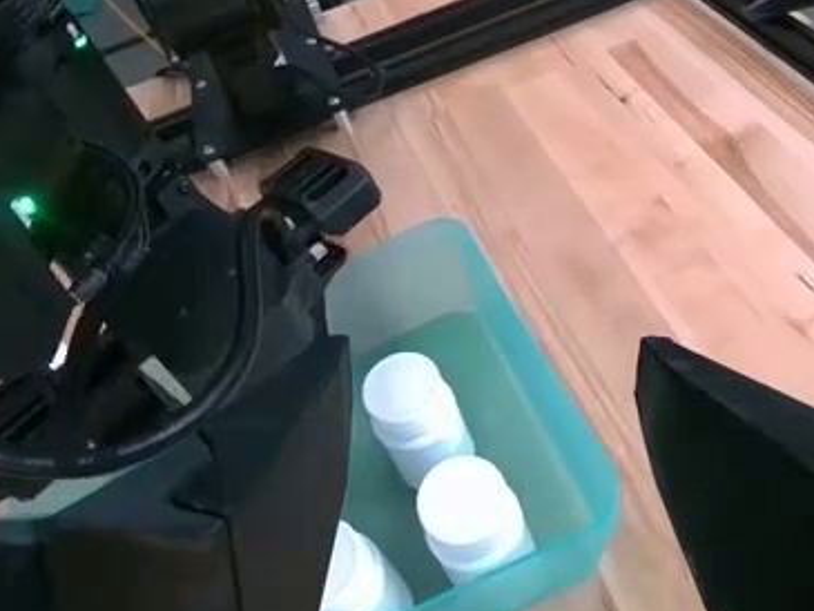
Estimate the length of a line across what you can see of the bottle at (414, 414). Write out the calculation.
Actual size ≈ 3.6 cm
Edge pixels: (378, 436), (451, 392)
Apparent size = sqrt((451 - 378)^2 + (436 - 392)^2) = 85 px
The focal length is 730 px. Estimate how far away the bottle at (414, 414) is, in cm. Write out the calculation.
Depth = focal length * actual size / apparent size = 730 * 3.6 / 85 = 30.9 cm
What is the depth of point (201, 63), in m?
0.65
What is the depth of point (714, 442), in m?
0.08
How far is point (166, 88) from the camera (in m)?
0.69
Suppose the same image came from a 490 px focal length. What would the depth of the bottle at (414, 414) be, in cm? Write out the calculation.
Depth = focal length * actual size / apparent size = 490 * 3.6 / 85 = 20.8 cm
